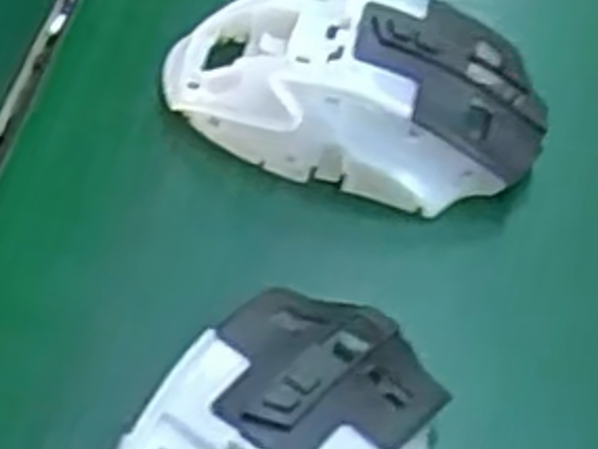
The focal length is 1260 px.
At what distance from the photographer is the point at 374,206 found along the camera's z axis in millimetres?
383

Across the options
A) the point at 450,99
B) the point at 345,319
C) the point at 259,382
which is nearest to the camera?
the point at 259,382

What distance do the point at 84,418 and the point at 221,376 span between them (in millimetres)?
48

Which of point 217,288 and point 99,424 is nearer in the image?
point 99,424

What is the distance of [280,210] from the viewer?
1.247 ft

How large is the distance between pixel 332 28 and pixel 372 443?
13.4 cm

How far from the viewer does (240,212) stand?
380mm

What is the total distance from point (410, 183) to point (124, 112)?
3.83 inches

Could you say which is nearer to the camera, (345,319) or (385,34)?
(345,319)

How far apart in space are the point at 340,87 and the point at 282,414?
0.372 ft

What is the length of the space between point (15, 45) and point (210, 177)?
0.08m

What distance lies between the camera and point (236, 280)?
36.4 centimetres

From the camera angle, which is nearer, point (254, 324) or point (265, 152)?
point (254, 324)

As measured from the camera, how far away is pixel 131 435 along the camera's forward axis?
0.29 metres

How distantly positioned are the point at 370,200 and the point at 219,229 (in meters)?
0.05

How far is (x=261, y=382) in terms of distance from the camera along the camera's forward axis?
301 millimetres

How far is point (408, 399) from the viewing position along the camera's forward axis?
321mm

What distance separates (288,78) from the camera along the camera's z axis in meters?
0.37

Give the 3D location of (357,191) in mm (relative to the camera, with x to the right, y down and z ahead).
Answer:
(18, -10, 381)

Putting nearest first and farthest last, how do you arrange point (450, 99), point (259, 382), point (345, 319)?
point (259, 382)
point (345, 319)
point (450, 99)

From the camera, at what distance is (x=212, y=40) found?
399 millimetres

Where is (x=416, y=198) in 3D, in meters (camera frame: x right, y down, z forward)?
(0.035, -0.008, 0.378)

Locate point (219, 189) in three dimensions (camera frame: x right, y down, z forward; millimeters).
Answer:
(-24, -11, 385)
